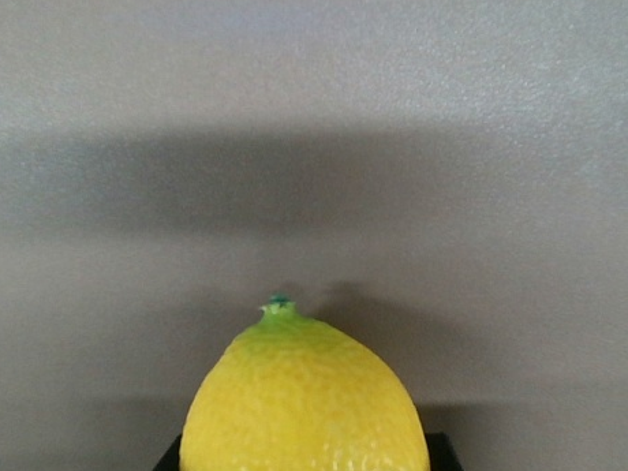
**Question:** Does the point at column 149, row 277 appear closer to the camera than the lemon at column 306, row 458 in this picture? Answer in JSON.
**Answer:** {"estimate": false}

**Question:** How far is the point at column 367, row 466 from me, looking through this camera in cm? Answer in JSON.
**Answer:** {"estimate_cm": 10.9}

**Question:** Based on this photo, what's the distance between the lemon at column 306, row 458 and the point at column 150, row 404 in cm? Answer in JSON.
**Answer:** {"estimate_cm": 7.6}

